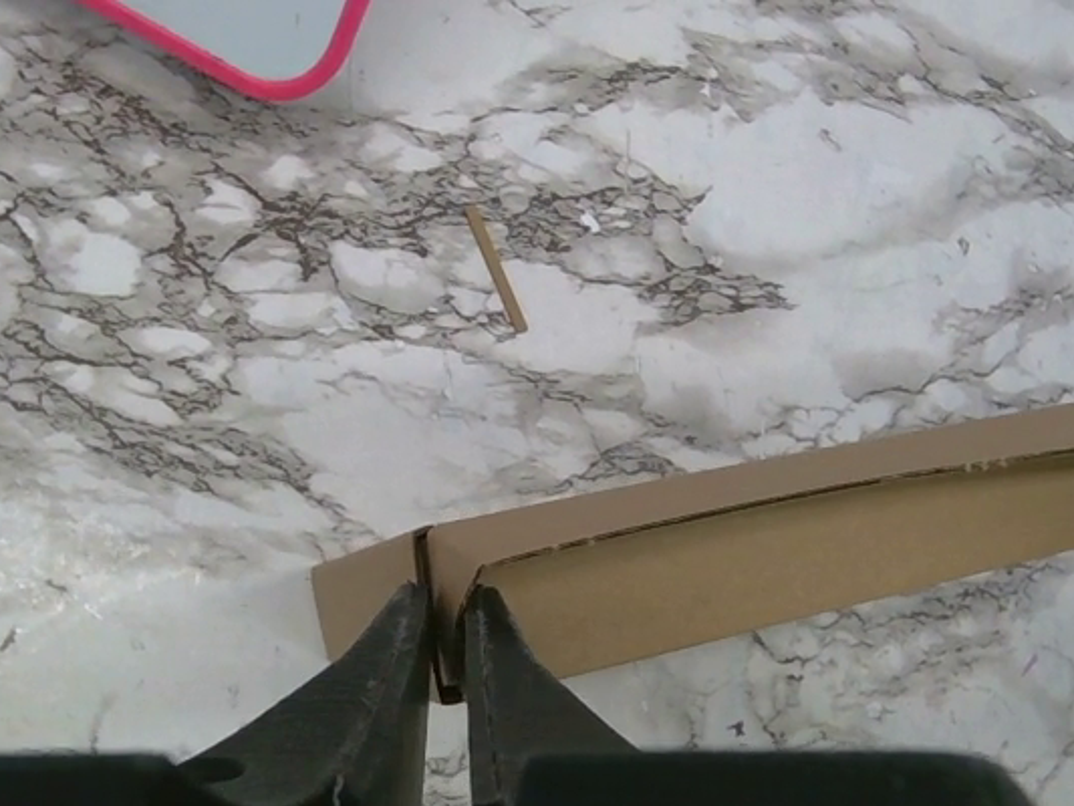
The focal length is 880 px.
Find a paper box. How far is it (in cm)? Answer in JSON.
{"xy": [643, 569], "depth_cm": 16.5}
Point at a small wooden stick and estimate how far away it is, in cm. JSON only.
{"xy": [472, 212], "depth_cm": 31.4}
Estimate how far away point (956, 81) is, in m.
0.406
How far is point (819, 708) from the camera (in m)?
0.326
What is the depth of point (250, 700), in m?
0.264
